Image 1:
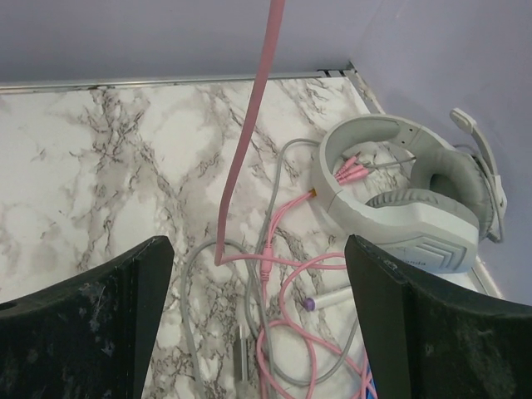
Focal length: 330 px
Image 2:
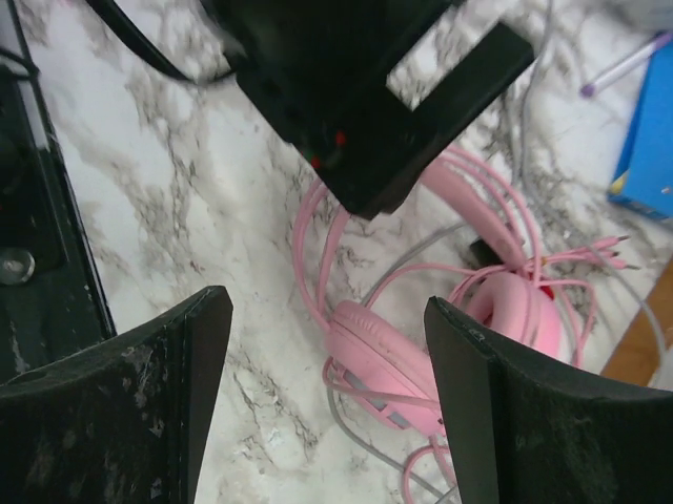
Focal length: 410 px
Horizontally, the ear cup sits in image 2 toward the right.
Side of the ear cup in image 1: right.
